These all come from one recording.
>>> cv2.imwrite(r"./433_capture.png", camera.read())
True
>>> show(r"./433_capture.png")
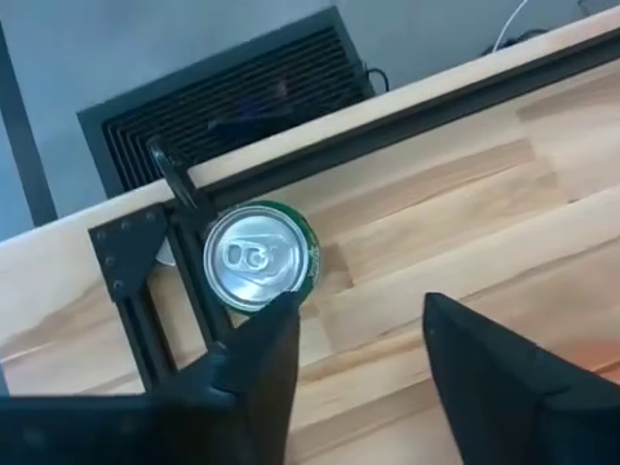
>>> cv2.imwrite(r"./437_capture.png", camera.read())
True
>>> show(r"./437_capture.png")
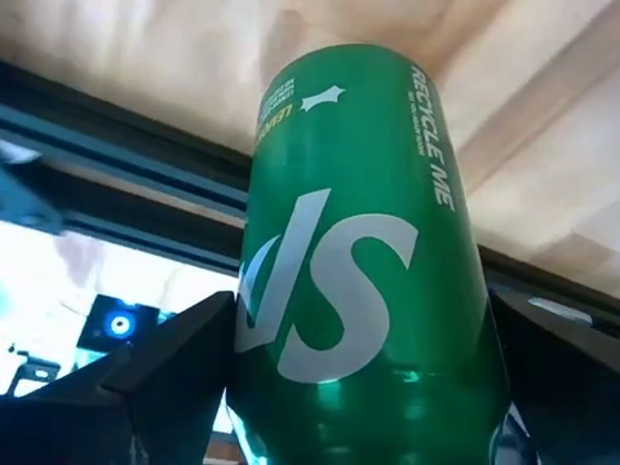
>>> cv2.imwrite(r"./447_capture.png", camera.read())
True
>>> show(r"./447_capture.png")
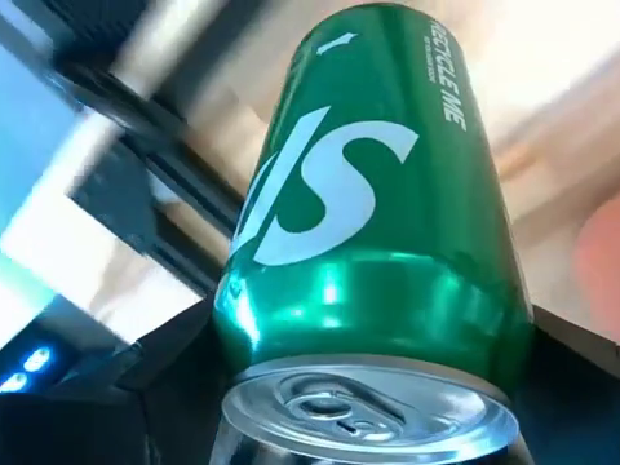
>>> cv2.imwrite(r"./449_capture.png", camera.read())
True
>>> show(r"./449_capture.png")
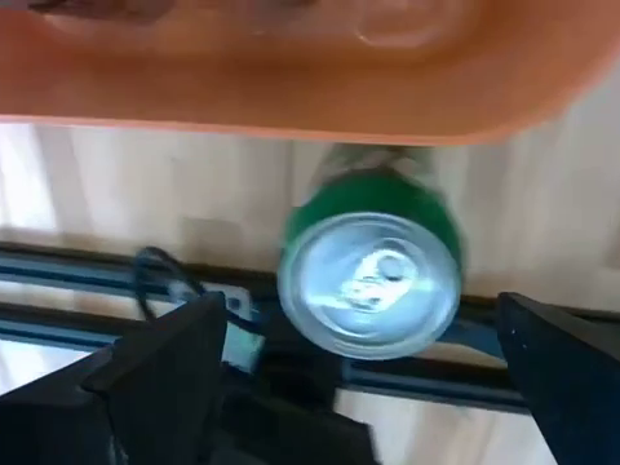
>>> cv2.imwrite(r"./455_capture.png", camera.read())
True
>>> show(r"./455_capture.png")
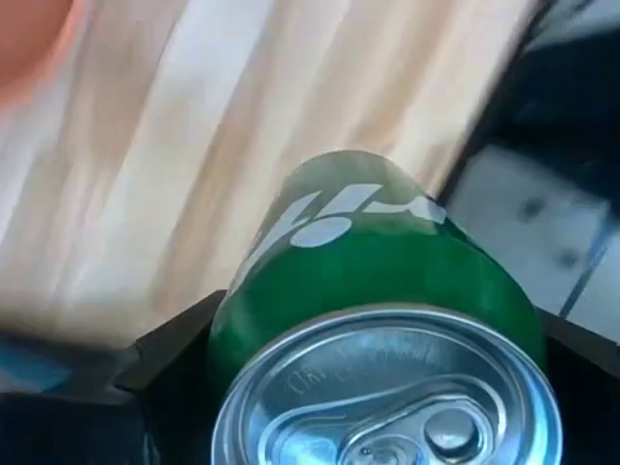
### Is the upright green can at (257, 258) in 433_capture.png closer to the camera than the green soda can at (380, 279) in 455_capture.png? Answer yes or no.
No.

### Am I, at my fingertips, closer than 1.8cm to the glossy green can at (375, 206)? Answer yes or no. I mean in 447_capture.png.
No.

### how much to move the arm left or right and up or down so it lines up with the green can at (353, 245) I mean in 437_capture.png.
0.4cm to the left, 2.4cm up.

